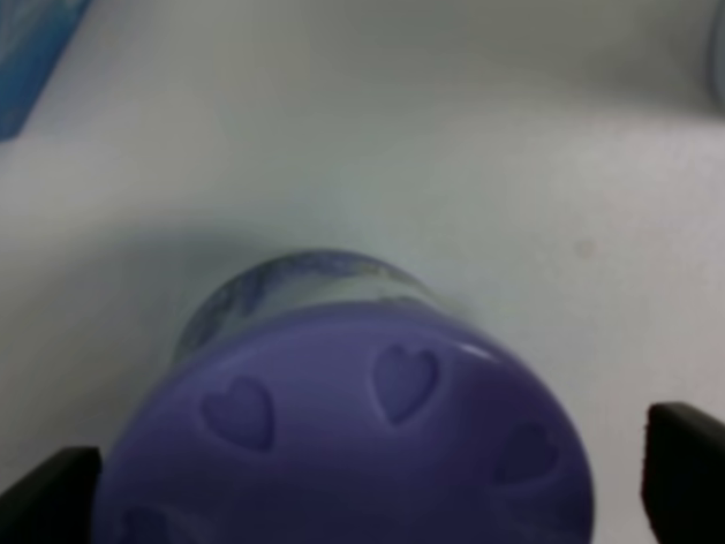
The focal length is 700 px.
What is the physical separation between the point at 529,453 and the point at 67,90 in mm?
94

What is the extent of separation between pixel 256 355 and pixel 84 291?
0.060 meters

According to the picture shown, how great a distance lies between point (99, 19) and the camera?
0.117 m

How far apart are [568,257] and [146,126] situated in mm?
82

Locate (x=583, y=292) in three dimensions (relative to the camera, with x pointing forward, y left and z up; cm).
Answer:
(13.9, -4.4, -0.4)

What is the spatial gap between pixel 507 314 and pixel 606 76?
0.157 feet

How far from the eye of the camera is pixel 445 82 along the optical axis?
4.94 inches

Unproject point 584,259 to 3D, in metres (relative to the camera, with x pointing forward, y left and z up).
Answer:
(0.137, -0.043, 0.002)

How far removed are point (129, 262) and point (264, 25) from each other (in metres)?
0.049

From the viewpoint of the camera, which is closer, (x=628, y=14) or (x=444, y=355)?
(x=444, y=355)

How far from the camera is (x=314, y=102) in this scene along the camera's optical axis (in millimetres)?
124

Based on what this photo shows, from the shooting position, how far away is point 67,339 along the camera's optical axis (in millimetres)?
132

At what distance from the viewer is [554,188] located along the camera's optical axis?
13.3 cm

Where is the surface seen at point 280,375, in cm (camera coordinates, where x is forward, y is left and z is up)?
(8.5, 1.0, -1.2)

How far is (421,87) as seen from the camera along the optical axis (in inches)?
4.93

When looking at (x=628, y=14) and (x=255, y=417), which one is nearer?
(x=255, y=417)

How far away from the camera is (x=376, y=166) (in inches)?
5.06

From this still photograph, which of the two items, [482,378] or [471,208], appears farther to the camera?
[471,208]

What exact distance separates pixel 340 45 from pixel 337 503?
0.248ft

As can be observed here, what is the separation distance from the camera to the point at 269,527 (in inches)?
3.55

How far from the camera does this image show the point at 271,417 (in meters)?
0.086
